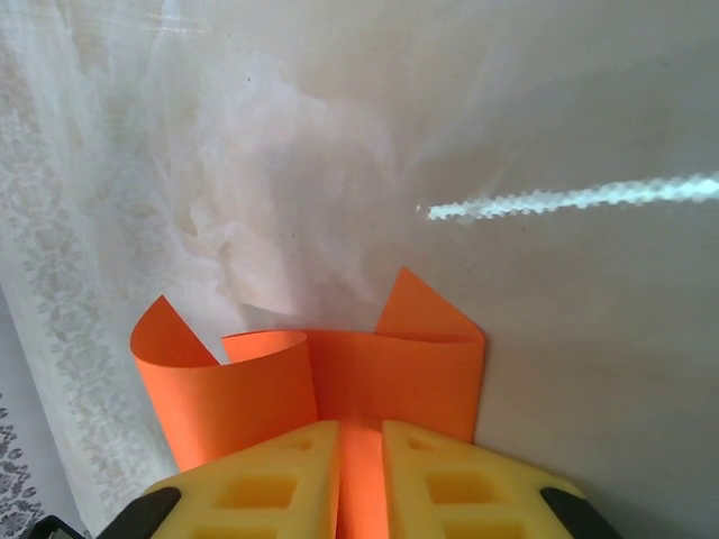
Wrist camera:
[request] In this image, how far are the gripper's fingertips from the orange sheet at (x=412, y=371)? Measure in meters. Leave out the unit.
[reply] 0.024
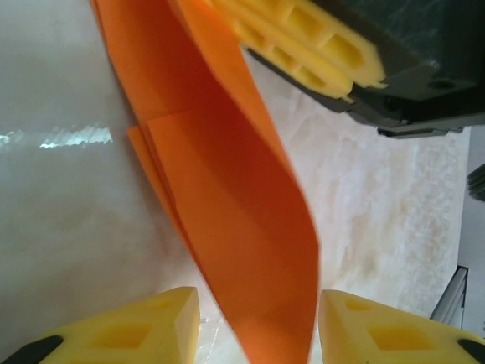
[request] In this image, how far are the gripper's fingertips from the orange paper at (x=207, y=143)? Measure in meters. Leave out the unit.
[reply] 0.048
